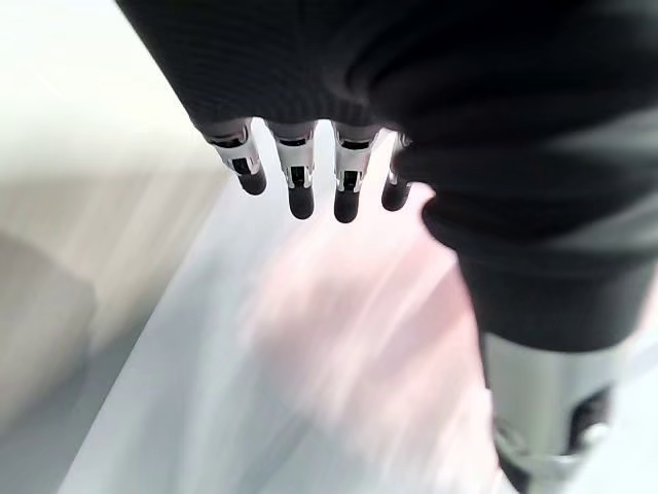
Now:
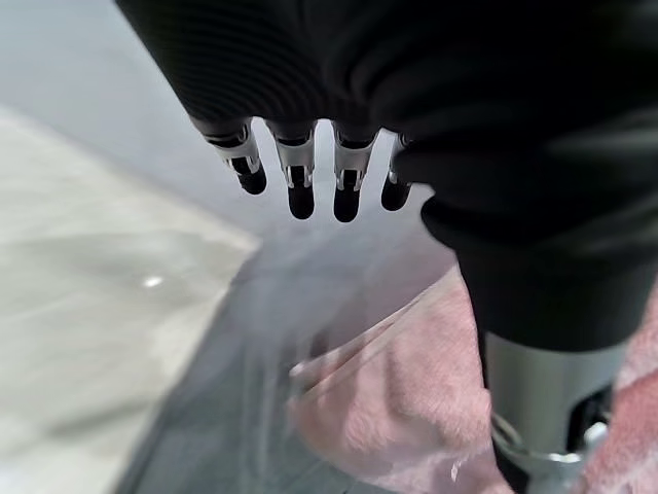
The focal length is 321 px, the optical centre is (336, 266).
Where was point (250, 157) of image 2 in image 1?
on the gripper
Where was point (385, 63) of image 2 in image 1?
on the gripper
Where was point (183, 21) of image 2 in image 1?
on the gripper
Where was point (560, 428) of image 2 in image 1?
on the gripper
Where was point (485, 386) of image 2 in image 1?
on the gripper
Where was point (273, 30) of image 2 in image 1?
on the gripper
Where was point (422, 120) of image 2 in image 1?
on the gripper
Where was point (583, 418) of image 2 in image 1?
on the gripper
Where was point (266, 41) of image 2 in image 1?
on the gripper
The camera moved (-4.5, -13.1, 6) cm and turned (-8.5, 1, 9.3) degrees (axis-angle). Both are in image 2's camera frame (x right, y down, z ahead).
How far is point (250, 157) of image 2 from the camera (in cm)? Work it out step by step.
Same point in image 1: it moves with the camera, so can't triangulate
Estimated depth ≈ 13.5 cm
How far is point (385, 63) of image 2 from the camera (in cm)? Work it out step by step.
Same point in image 1: it moves with the camera, so can't triangulate
Estimated depth ≈ 5.1 cm
